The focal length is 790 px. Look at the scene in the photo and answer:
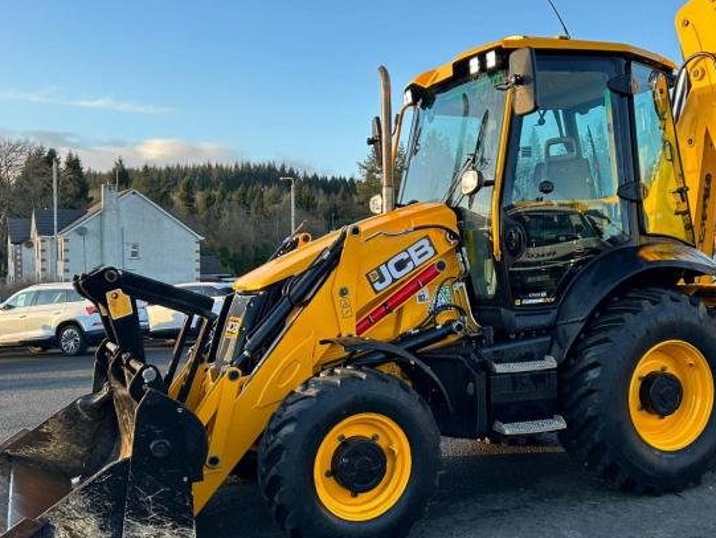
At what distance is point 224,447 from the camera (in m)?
4.24

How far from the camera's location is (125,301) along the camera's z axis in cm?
465

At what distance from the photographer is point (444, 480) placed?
5.67 m

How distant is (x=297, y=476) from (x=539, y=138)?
9.00ft

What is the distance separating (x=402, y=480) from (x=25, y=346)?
640 inches

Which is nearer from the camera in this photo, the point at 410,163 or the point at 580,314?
the point at 580,314

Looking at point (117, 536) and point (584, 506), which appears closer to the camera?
point (117, 536)

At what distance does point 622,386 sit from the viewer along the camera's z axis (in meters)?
4.90

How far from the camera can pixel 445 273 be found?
504cm

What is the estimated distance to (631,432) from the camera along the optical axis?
4.91 m

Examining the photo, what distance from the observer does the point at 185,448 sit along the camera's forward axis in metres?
3.92

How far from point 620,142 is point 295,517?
3.33 m

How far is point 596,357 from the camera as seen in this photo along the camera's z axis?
4.91 metres

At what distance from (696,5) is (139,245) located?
4538cm

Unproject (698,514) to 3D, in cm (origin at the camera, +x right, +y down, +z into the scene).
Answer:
(210, 152, 468)

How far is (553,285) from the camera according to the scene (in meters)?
5.23

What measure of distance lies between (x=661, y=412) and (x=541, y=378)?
0.87m

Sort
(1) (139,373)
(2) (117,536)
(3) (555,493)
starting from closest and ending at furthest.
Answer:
1. (2) (117,536)
2. (1) (139,373)
3. (3) (555,493)

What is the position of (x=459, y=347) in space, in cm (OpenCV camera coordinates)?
(65, 50, 496)

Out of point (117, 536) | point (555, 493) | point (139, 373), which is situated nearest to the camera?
point (117, 536)

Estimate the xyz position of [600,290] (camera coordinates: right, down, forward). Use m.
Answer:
(1.59, 0.14, 5.08)

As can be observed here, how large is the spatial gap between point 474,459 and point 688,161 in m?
2.92

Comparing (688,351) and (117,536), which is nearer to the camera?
(117,536)
